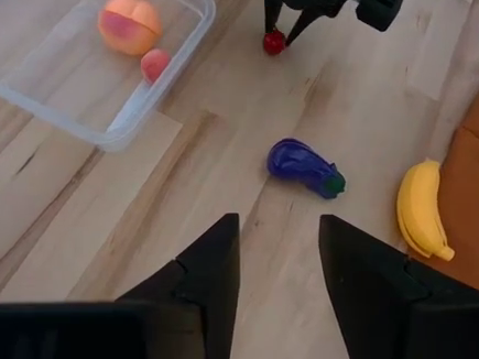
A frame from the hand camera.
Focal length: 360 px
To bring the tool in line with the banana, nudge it right.
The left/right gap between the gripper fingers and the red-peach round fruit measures 11.3cm left.
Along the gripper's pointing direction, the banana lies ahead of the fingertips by 19.3cm.
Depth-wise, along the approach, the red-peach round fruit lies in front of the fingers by 23.3cm.
